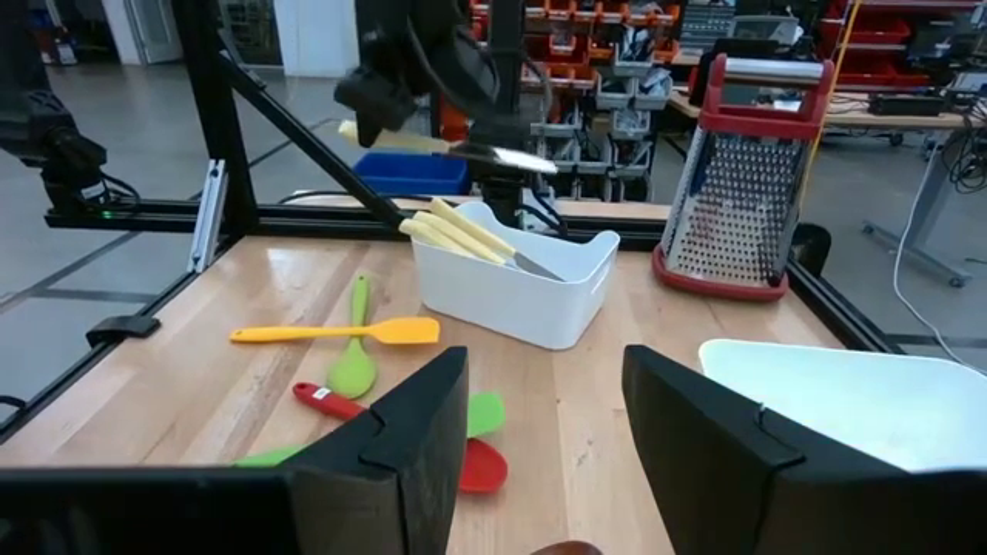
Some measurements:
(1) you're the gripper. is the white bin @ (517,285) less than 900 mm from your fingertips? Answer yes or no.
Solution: Yes.
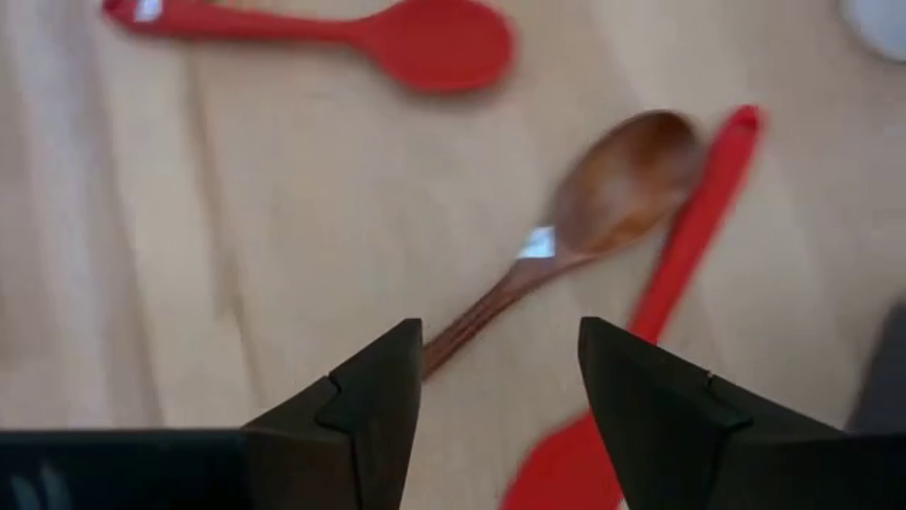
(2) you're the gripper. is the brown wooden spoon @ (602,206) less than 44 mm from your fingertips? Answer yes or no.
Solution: No.
